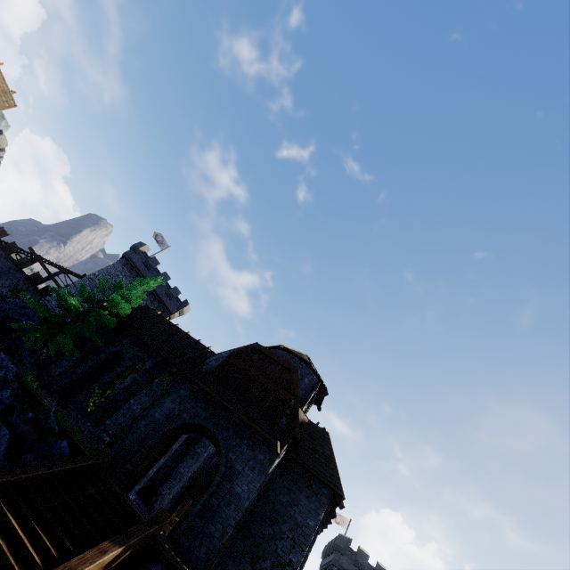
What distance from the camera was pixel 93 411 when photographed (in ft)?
53.4

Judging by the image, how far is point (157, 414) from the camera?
1365cm

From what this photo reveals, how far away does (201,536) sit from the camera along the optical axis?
34.5 feet

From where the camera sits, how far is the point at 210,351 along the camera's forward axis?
21.9 metres

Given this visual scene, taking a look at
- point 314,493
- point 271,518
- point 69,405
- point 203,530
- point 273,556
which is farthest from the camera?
point 69,405

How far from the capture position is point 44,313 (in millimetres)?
15844

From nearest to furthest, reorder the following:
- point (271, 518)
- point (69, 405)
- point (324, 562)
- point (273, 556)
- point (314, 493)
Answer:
point (273, 556) → point (271, 518) → point (314, 493) → point (69, 405) → point (324, 562)

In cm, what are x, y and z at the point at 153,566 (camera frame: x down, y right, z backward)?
(814, -380, -823)

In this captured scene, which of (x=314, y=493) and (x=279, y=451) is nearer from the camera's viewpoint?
(x=279, y=451)

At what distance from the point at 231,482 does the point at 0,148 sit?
4488cm

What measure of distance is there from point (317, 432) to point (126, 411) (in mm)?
11340

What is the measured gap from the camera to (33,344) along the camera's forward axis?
15.6 metres

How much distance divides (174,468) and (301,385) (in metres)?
10.3

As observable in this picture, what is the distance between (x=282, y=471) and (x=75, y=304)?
15254 mm

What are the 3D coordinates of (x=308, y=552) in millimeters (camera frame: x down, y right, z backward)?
(12325, 1087, -13125)

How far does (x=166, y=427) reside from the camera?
42.8 feet

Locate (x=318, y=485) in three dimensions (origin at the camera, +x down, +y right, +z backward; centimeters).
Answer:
(1031, 171, -1463)

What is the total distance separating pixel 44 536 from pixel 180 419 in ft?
23.2

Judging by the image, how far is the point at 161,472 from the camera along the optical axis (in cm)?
1912

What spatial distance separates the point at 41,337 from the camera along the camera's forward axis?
16000 mm

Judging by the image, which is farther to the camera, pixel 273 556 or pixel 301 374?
pixel 301 374

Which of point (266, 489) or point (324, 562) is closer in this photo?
point (266, 489)

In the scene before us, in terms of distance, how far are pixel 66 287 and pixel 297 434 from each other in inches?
1337
